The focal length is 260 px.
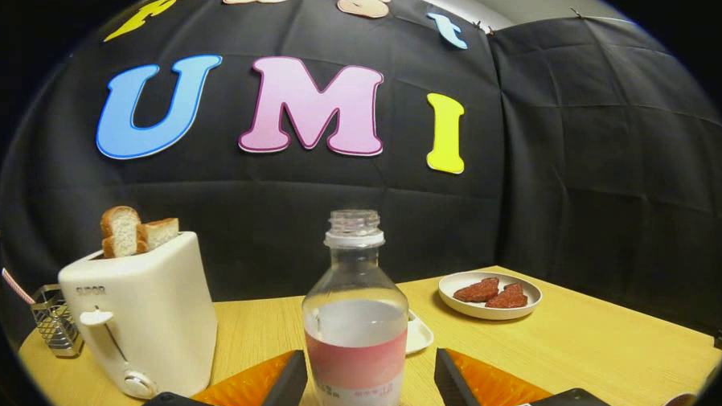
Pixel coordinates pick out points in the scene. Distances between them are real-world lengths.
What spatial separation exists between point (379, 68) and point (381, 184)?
408 millimetres

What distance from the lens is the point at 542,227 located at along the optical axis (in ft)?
2.854

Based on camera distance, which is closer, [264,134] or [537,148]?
[264,134]

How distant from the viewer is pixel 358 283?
0.125 m

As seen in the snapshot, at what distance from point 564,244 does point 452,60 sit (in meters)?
0.927

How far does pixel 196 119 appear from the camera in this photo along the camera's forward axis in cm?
47.0

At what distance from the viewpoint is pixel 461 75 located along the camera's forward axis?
2.847 feet

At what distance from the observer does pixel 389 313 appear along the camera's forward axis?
0.119m

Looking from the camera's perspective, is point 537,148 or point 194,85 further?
point 537,148

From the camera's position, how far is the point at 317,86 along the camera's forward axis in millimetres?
599

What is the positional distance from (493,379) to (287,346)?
0.268 metres

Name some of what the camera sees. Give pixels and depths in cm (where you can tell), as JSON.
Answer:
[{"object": "light wooden table", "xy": [610, 358]}, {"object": "cream toaster", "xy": [144, 317]}, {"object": "white plate", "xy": [490, 306], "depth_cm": 37.9}, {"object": "small white dish", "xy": [419, 334], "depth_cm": 32.0}, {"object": "small metal mesh holder", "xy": [54, 321]}, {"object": "bottle", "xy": [354, 334], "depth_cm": 11.2}]

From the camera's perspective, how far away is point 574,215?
76.8cm

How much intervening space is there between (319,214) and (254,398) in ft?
1.750

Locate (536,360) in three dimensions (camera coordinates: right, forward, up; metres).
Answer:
(0.234, 0.228, -0.226)

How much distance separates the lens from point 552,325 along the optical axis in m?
0.320

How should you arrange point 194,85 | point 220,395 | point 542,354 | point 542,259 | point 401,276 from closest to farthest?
point 220,395
point 542,354
point 194,85
point 401,276
point 542,259

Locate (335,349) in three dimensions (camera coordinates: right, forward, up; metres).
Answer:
(-0.014, 0.112, -0.083)
